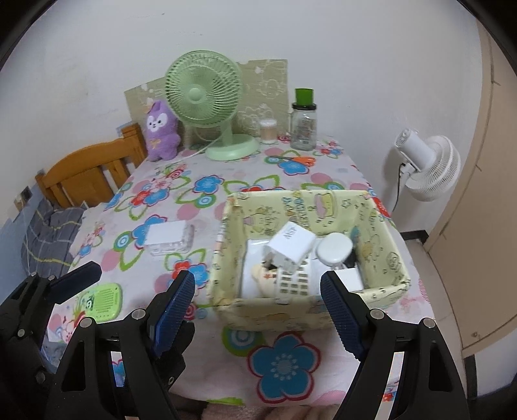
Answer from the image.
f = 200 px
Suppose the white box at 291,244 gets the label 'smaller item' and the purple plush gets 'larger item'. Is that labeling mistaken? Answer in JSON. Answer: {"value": "no"}
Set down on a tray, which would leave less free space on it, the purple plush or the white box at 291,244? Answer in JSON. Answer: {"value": "the purple plush"}
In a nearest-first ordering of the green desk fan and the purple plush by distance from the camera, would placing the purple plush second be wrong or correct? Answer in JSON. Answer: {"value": "correct"}
